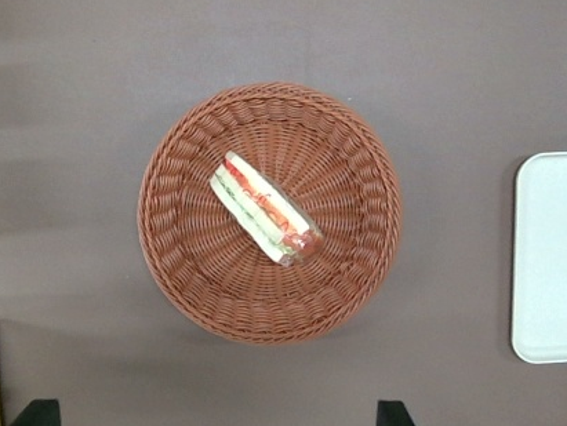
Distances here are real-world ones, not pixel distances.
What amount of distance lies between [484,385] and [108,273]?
0.481 m

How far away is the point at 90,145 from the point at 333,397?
418mm

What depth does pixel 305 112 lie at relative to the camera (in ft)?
1.911

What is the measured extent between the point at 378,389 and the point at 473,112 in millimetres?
356

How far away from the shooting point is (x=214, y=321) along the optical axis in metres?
0.576

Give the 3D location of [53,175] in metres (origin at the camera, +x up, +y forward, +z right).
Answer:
(0.043, 0.605, -0.265)

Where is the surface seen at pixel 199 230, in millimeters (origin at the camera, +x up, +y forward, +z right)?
(-21, 605, -96)

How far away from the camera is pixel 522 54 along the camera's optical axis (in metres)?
0.619

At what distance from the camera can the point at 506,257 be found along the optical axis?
646mm

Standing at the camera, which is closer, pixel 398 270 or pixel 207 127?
pixel 207 127

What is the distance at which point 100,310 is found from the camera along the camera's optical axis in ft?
2.052

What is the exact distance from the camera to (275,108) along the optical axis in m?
0.582

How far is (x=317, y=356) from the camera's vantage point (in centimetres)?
64.5

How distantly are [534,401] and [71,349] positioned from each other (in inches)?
22.71

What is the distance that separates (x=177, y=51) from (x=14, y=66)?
0.181 metres

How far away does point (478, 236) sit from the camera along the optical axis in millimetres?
641

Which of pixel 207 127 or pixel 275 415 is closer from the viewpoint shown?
pixel 207 127

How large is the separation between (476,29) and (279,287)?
36.5 centimetres

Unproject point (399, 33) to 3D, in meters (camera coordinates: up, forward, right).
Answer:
(0.199, 0.611, 0.129)

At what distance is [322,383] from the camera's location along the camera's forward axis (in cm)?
64.9

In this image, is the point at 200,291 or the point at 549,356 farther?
the point at 549,356
